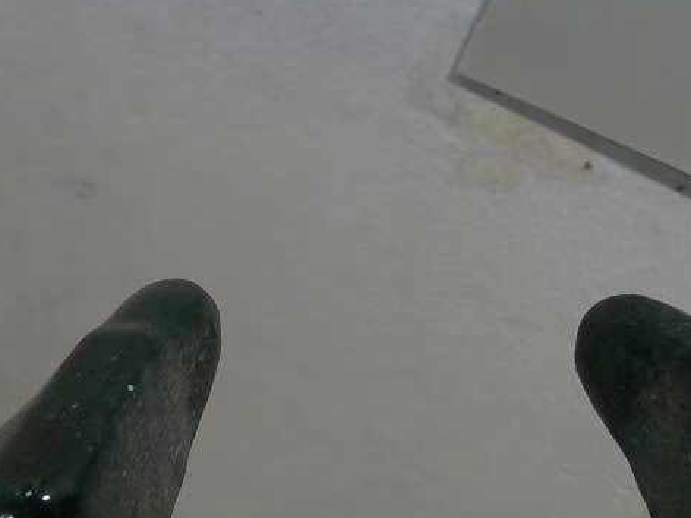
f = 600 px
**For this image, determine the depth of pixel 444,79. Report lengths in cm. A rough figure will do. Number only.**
32

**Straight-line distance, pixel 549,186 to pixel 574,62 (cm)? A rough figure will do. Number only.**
7

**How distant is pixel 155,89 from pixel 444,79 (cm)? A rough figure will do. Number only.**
16

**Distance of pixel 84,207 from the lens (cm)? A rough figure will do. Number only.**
39

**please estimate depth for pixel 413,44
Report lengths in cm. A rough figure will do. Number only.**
31

